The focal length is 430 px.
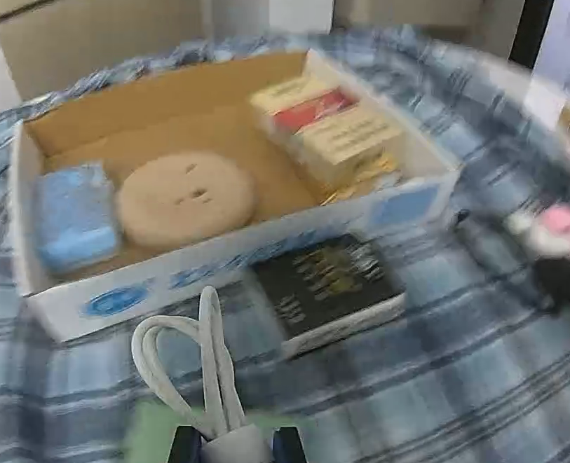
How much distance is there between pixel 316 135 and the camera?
250 mm

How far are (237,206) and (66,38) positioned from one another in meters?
0.968

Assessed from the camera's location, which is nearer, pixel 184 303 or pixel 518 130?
pixel 184 303

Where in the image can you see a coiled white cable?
[214,373]

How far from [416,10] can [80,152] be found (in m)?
1.589

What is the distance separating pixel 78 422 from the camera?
0.535 ft

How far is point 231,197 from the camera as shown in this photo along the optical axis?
244 mm

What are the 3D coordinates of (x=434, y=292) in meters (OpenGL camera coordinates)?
(0.083, -0.030, -0.226)

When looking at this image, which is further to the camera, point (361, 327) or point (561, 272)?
point (361, 327)

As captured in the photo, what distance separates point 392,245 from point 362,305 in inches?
2.68

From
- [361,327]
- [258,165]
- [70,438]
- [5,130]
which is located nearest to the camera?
[70,438]

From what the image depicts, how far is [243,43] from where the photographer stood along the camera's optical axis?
415 mm

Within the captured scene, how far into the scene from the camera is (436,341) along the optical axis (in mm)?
204

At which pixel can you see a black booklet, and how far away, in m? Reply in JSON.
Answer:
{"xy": [327, 289], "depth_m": 0.196}

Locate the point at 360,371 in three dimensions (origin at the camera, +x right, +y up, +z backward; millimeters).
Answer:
(36, -64, -190)

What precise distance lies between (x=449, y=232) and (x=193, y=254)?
0.162m

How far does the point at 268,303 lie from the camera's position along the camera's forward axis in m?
0.190

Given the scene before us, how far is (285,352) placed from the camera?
185mm

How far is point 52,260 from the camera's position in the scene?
0.204 m
